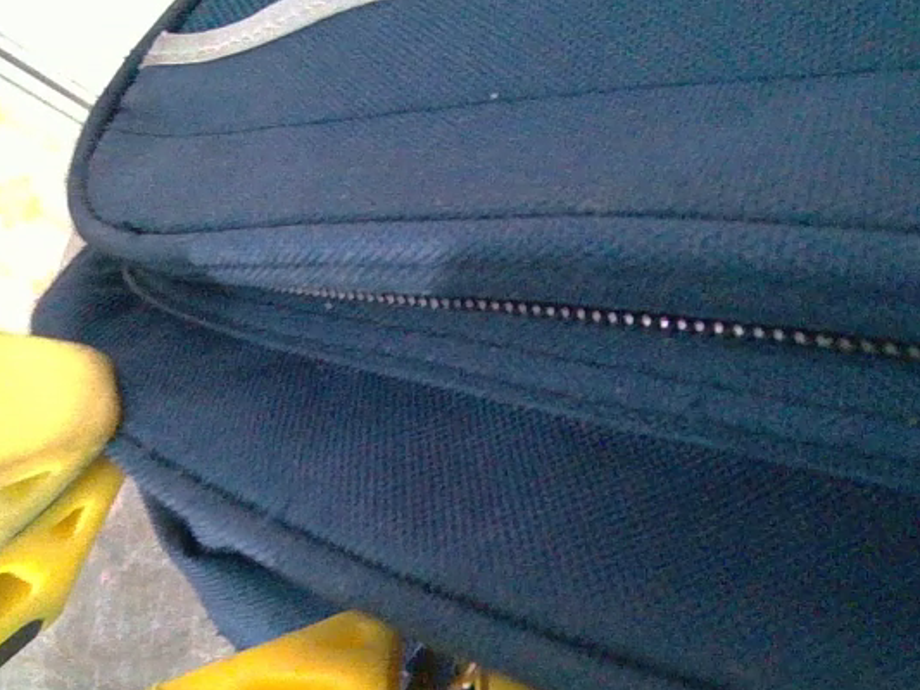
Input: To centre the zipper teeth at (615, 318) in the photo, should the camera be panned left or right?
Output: right
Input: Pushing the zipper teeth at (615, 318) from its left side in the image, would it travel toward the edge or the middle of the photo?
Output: the edge
